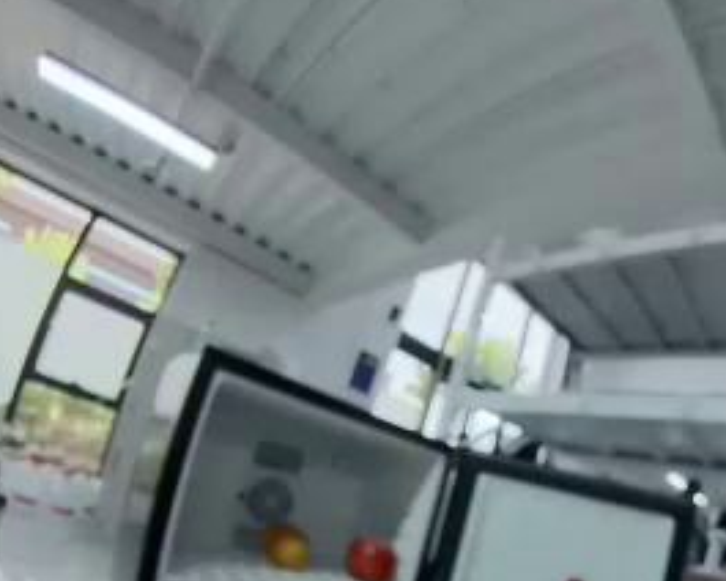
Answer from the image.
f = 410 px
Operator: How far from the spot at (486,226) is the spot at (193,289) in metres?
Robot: 2.72 m.
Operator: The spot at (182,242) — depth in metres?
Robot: 4.11 m.
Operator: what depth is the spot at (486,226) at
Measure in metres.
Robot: 2.46 m.
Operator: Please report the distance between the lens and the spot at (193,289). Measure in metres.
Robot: 3.96 m.
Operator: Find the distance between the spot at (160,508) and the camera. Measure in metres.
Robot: 0.42 m.
